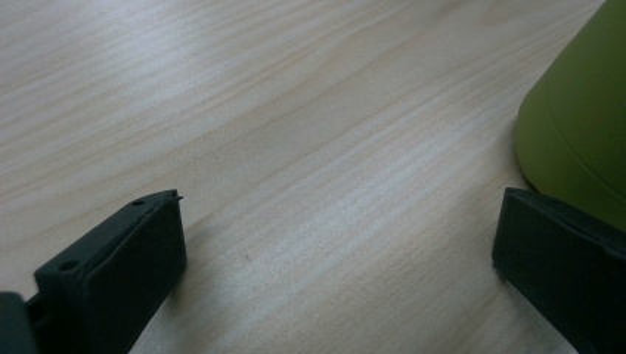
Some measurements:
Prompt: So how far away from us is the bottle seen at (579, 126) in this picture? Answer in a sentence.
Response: The bottle seen at (579, 126) sits 81 mm from the camera.

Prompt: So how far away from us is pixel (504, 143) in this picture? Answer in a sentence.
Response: Pixel (504, 143) sits 117 mm from the camera.

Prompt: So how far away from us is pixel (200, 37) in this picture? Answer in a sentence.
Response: Pixel (200, 37) sits 143 mm from the camera.

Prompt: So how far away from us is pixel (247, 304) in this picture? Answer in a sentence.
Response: Pixel (247, 304) sits 91 mm from the camera.

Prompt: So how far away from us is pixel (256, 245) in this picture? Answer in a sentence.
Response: Pixel (256, 245) sits 99 mm from the camera.

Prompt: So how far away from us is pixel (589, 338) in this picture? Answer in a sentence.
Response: Pixel (589, 338) sits 61 mm from the camera.

